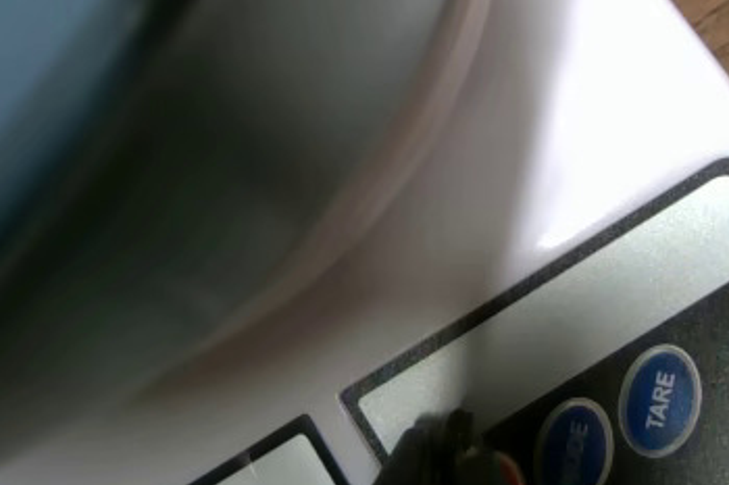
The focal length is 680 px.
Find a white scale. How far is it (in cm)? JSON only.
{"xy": [617, 123], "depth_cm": 9.9}
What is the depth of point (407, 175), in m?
0.095
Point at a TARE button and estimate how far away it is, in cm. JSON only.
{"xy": [659, 396], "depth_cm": 9.5}
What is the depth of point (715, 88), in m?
0.098
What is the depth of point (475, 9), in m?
0.097
